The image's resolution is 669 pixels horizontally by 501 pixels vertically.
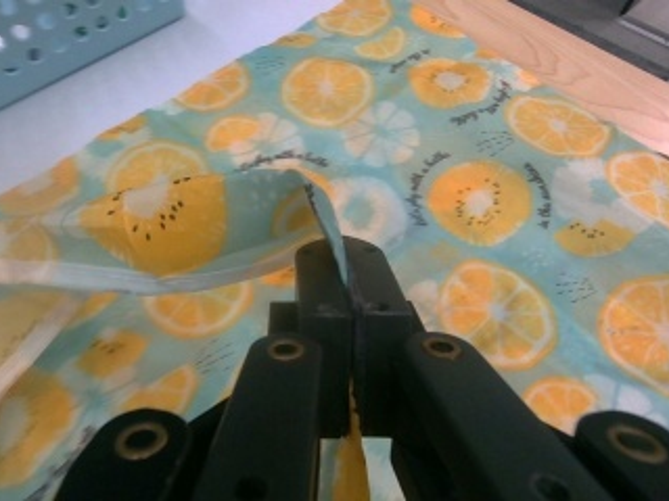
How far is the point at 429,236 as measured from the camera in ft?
0.73

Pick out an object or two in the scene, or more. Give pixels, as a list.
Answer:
- printed fabric [166, 220]

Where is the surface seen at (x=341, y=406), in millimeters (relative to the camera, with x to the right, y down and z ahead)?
(1, 28, 81)

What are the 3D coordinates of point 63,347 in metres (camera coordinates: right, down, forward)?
(-0.116, 0.042, 0.185)

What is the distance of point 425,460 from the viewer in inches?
2.70

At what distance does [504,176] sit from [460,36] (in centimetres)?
10.9

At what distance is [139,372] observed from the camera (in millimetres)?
182

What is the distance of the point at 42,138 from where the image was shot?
0.24 metres

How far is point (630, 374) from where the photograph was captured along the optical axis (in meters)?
0.20

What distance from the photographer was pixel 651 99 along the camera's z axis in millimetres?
314

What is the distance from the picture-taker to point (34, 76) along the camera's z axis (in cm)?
24.9

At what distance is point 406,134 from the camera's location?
0.25 m

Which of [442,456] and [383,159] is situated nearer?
[442,456]

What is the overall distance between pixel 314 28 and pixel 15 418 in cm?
26.6

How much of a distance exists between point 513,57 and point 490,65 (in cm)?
6.4

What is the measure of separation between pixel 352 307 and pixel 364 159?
171 mm

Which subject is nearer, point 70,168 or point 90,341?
point 90,341

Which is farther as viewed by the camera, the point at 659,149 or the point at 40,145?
the point at 659,149
